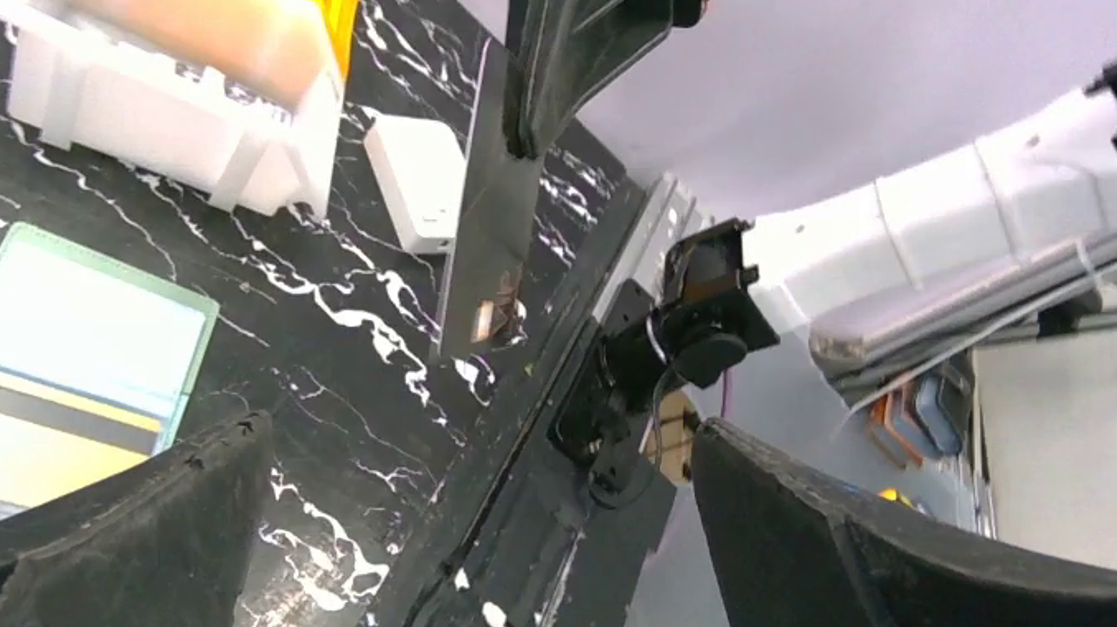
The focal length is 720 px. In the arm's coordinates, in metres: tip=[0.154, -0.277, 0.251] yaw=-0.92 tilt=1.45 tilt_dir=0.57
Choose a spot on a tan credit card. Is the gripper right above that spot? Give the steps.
Tan credit card: at (15, 441)
Going straight down, the gripper lands at: (183, 614)
Offset right in the image ≈ -0.086 m
Offset up in the image ≈ 0.058 m
Image right, in the arm's axes = (cos(yaw), sin(yaw)) = (cos(-0.92), sin(-0.92)) = (0.606, -0.796)
Image up, in the arm's axes = (-sin(yaw), cos(yaw)) = (0.796, 0.606)
Move = offset right * image right + offset up * image up = -0.086 * (0.606, -0.796) + 0.058 * (0.796, 0.606) = (-0.006, 0.104) m
Target = tip + move = (0.154, -0.277) + (-0.006, 0.104) = (0.148, -0.173) m
Length of the move = sqrt((-0.006)^2 + 0.104^2) = 0.104 m
Lined up (within 0.02 m)? 0.104 >= 0.02, so no
